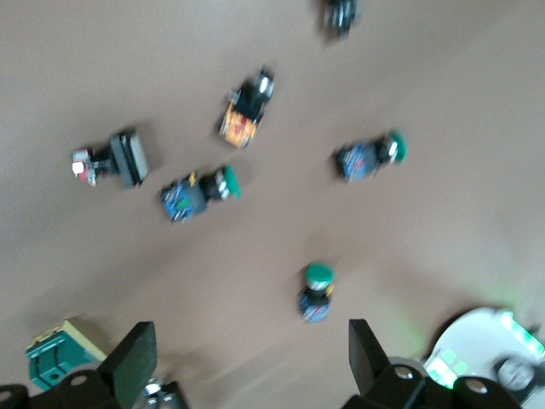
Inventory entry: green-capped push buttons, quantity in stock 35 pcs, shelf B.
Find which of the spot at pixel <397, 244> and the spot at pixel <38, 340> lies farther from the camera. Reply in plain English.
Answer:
I think the spot at pixel <397, 244>.
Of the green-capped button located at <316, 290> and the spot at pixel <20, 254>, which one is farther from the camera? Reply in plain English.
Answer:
The green-capped button located at <316, 290> sits farther back.
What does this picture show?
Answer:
Several small parts, some with green caps, are scattered on a beige surface, with a teal box-like object and a white rounded object near the dark gripper fingers.
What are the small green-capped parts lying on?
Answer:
A plain beige surface
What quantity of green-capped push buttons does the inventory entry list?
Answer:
35 pcs
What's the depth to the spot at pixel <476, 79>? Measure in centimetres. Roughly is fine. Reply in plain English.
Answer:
Around 41 centimeters.
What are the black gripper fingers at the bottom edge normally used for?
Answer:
They are used for grasping and holding objects.
